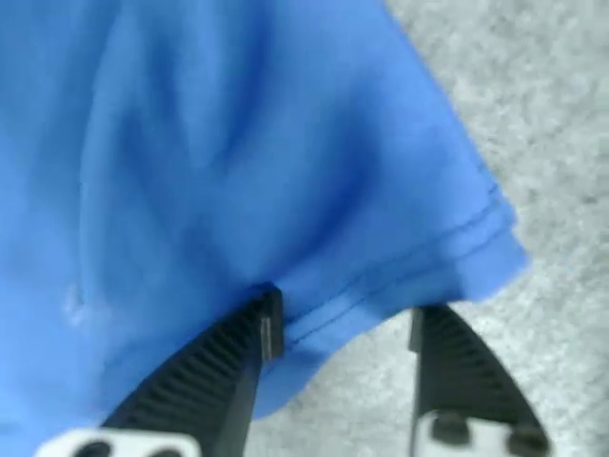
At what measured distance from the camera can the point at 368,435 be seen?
6.28 inches

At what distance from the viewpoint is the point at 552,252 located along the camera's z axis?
101 millimetres

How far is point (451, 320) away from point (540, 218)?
31mm

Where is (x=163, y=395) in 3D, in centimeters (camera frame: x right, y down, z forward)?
(-2.7, 3.5, 8.8)

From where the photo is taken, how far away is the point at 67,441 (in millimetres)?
72

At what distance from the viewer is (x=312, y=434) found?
158mm

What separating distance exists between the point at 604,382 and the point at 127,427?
14.6 centimetres

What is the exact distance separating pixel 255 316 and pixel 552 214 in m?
0.075

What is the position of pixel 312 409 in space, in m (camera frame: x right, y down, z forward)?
(0.006, 0.063, 0.148)

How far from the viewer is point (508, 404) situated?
3.17 inches

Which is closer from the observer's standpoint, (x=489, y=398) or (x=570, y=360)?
(x=489, y=398)

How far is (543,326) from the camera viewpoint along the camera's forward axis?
120mm

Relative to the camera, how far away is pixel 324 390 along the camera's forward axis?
0.139 metres

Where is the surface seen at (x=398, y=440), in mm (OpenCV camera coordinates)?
(38, 80, 162)

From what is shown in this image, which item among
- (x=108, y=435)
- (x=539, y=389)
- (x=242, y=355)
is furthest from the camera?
(x=539, y=389)

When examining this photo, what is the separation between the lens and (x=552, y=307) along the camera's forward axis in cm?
11.4

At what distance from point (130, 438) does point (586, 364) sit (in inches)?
5.16

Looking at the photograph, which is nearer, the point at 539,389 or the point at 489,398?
the point at 489,398

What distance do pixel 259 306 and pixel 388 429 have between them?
7.6 centimetres

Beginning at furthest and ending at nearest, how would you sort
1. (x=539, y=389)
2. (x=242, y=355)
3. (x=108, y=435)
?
1. (x=539, y=389)
2. (x=242, y=355)
3. (x=108, y=435)

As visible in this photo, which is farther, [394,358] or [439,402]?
[394,358]

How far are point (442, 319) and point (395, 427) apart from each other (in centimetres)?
6.8

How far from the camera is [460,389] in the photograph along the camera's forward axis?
3.35 inches
